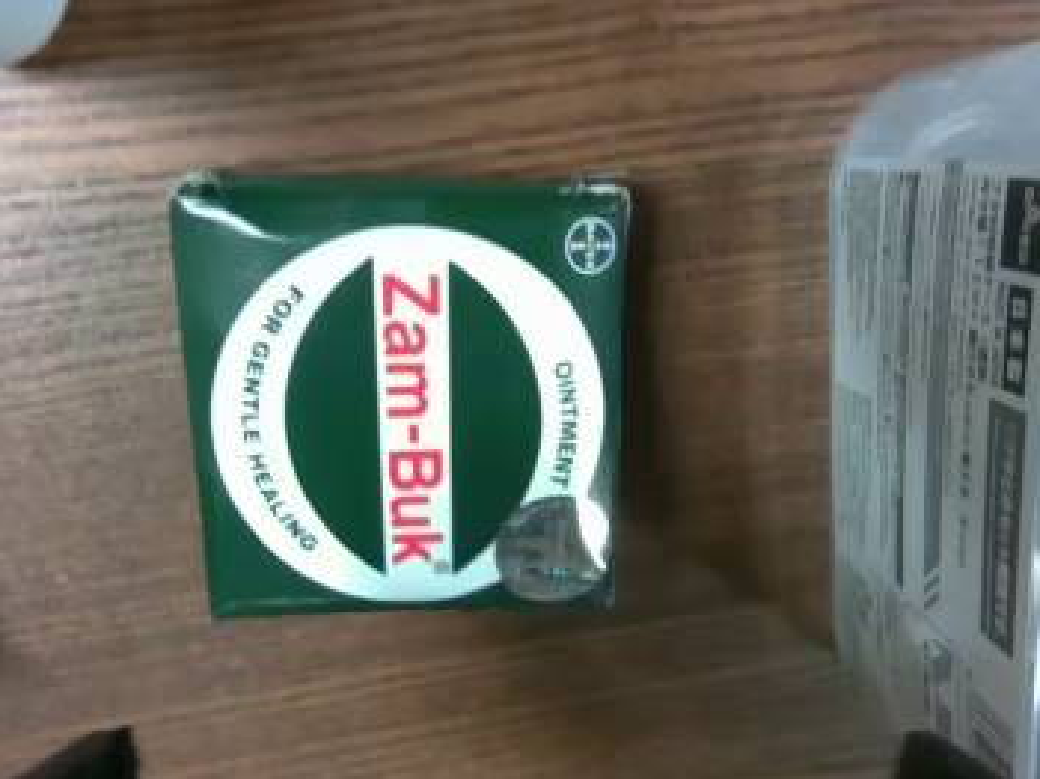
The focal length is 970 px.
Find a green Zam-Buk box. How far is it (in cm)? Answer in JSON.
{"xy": [396, 304], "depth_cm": 13.0}
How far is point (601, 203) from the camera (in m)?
0.130
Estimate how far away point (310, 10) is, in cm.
14.3
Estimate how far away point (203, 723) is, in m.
0.174
